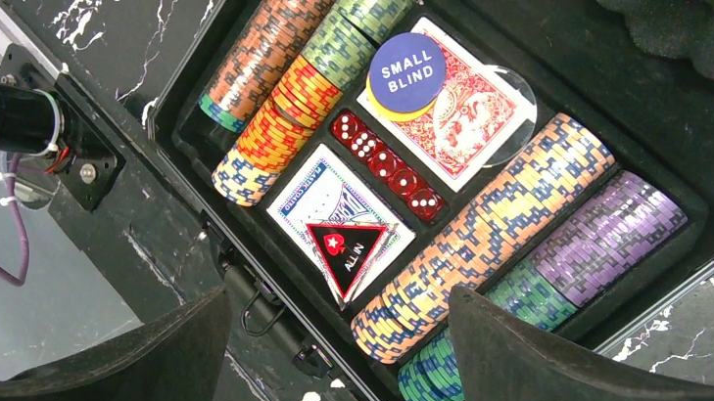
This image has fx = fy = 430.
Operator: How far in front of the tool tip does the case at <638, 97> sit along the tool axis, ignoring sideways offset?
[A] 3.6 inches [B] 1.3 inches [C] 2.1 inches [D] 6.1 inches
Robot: [A]
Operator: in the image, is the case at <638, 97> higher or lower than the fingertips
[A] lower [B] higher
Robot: [B]
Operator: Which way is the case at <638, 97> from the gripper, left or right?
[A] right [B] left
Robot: [A]
